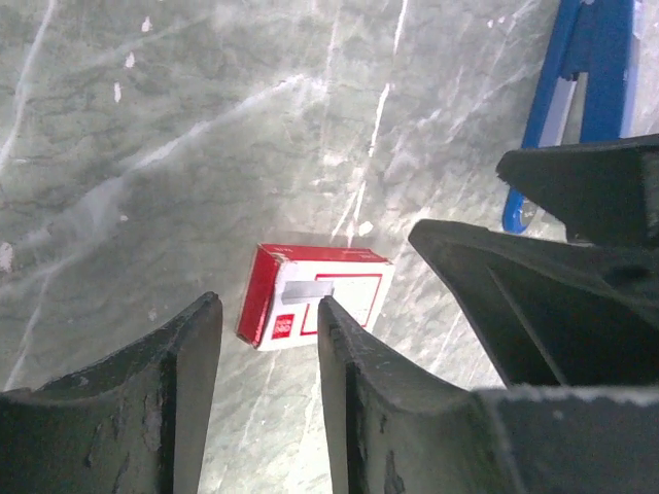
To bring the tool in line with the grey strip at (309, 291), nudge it right.
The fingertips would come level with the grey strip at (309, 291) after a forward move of 1.6 centimeters.
